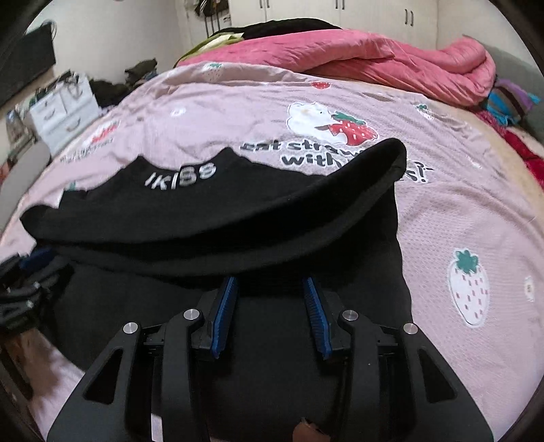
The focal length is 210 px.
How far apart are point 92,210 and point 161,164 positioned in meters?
0.12

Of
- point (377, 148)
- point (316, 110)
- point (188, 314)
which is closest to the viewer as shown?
point (188, 314)

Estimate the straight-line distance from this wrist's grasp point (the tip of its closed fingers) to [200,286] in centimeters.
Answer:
4.8

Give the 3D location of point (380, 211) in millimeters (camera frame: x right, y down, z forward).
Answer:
(80, -9, 136)

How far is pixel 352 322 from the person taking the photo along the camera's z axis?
0.236 feet

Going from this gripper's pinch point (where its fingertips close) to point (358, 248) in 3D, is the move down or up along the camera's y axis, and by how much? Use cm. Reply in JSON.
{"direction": "up", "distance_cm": 1.9}

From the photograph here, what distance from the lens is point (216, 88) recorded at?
41.2 centimetres

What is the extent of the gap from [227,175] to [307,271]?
13.1 centimetres

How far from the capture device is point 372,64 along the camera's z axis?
0.54 m

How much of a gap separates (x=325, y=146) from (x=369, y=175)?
154 mm

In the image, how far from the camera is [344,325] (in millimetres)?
72

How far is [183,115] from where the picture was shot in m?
0.35

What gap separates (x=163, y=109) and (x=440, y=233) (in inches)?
21.12

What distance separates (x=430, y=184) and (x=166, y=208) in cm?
29.2

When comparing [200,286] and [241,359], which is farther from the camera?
[200,286]

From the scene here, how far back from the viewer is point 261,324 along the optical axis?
11.0 cm

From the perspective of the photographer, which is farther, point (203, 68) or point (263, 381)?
point (203, 68)

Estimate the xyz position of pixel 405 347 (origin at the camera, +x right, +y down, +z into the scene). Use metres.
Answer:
(0.048, 0.044, 0.053)

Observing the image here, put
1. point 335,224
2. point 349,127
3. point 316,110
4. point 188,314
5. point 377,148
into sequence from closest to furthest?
1. point 188,314
2. point 377,148
3. point 335,224
4. point 349,127
5. point 316,110

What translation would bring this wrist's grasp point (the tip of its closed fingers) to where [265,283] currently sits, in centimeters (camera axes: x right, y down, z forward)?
(-0.4, 0.1, -0.2)

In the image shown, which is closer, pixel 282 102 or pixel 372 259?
pixel 372 259

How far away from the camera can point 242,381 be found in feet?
0.28

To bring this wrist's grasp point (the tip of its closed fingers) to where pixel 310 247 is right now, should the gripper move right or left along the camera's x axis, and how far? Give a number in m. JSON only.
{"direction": "right", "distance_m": 0.023}

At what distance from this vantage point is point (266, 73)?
47.2 centimetres

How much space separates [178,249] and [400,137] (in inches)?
13.40

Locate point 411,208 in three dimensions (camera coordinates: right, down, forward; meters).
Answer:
(0.140, -0.015, 0.174)

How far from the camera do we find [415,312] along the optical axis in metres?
0.12
